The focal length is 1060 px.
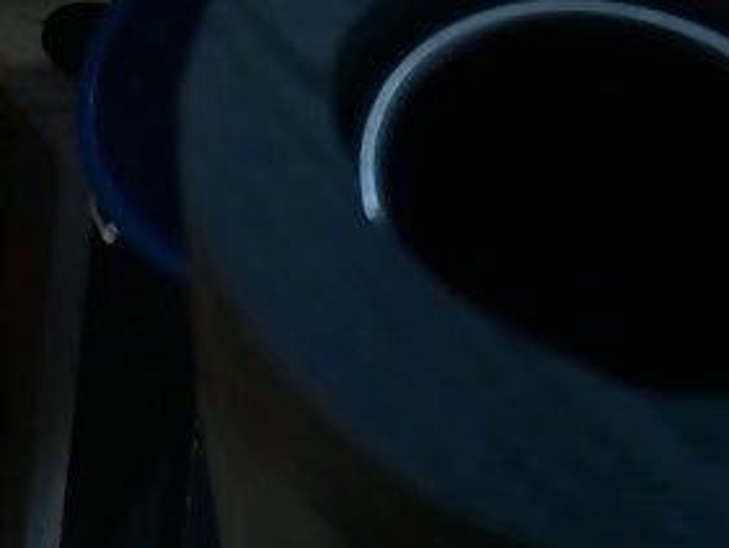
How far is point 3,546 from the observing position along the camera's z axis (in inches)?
30.06

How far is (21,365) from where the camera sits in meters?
0.804

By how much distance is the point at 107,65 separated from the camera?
625mm

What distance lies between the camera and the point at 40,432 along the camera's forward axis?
0.819 metres

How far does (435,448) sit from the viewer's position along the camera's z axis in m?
0.039

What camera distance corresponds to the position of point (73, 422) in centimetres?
81.8
